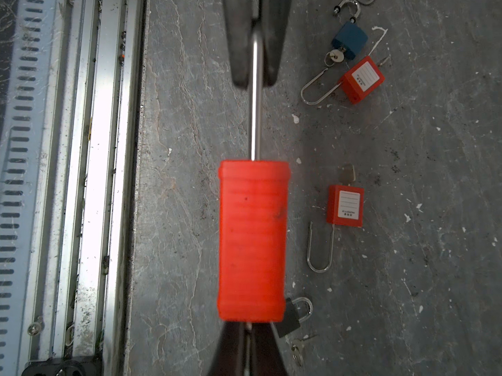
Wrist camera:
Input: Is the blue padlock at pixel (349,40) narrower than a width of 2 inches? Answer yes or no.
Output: yes
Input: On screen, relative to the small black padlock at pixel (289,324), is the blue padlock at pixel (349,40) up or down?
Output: up
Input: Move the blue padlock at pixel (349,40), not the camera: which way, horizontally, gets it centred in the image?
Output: left
